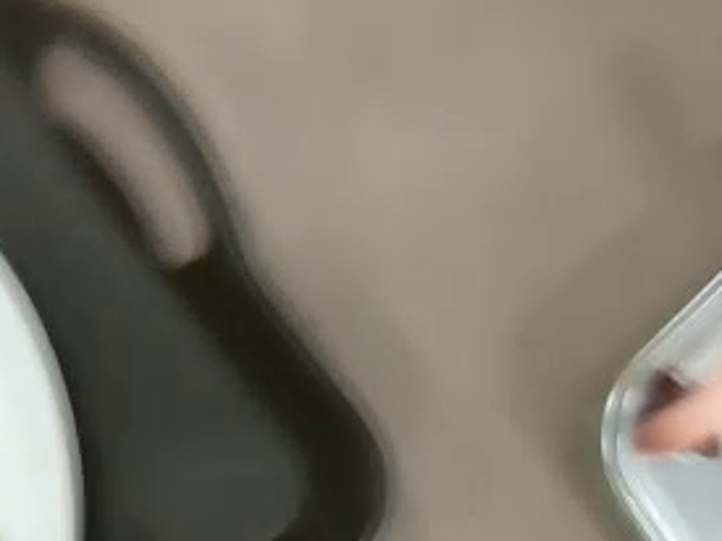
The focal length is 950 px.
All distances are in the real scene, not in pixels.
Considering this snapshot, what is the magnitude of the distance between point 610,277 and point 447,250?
59mm

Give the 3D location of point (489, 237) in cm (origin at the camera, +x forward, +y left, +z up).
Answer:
(32.0, -4.3, 1.1)

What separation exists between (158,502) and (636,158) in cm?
20.4

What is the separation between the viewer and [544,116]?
1.091 feet

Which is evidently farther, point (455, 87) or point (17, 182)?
point (455, 87)

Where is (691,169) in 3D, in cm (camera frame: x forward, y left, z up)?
(33.9, -12.2, 3.9)

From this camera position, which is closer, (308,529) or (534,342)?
(308,529)

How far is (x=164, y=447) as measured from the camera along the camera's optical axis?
28.7 cm

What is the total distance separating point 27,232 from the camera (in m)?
0.29

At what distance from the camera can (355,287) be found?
309 millimetres

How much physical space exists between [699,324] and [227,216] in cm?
15.1

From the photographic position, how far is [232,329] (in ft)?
0.97

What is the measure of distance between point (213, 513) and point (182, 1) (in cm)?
17.3

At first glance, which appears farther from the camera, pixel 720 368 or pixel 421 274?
pixel 421 274

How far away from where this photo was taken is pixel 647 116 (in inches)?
13.38

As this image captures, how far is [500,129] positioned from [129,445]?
16.3 centimetres

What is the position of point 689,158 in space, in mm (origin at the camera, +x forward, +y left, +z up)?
(339, -122, 43)

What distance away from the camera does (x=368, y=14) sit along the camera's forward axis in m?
0.33

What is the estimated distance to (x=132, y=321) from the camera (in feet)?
0.96

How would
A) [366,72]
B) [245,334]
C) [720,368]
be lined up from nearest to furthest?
[720,368], [245,334], [366,72]

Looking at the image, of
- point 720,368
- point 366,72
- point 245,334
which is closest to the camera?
point 720,368

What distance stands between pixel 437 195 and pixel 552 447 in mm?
92

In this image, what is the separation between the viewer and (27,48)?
306 millimetres
